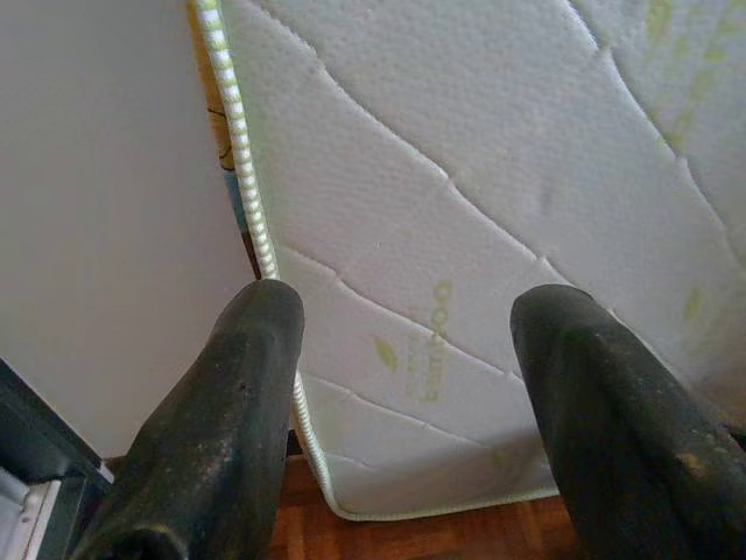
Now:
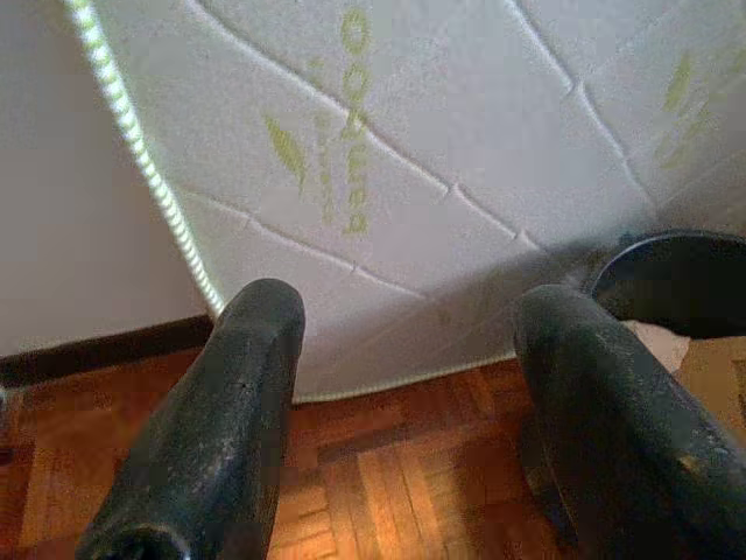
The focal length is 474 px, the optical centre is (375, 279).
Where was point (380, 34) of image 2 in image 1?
[460, 292]
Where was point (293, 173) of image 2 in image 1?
[387, 366]
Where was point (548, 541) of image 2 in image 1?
out of view
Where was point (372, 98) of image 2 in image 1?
[451, 325]
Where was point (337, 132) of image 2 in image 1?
[423, 343]
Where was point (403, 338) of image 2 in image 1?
[461, 474]
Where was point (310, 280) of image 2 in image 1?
[389, 432]
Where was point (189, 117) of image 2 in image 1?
[322, 337]
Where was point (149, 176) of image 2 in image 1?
hidden
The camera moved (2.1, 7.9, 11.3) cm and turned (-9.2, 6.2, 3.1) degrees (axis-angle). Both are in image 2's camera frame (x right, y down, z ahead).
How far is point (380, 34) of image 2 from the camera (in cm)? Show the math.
Same point in image 1: (460, 292)
Lens distortion: small
With the camera's turn undone = (460, 292) rotated by (9.2, -6.2, -3.1) degrees = (407, 213)
Disparity in y = 213 − 34 = 179 px
Pixels from centre = 213 − 279 = -66 px
Depth = (focal length × move down − pixels from centre × move ahead) ÷ disparity = (474 × 7.9 − (-66) × 11.3) ÷ 179 = (3744.6 − (-745.8)) ÷ 179 = 4490.4 ÷ 179 = 25.1 cm
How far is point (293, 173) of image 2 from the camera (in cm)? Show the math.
Same point in image 1: (387, 366)
Lens distortion: small
With the camera's turn undone = (387, 366) rotated by (9.2, -6.2, -3.1) degrees = (338, 290)
Disparity in y = 290 − 173 = 117 px
Pixels from centre = 290 − 279 = 11 px
Depth = (focal length × move down − pixels from centre × move ahead) ÷ disparity = (474 × 7.9 − 11 × 11.3) ÷ 117 = (3744.6 − 124.3) ÷ 117 = 3620.3 ÷ 117 = 30.9 cm
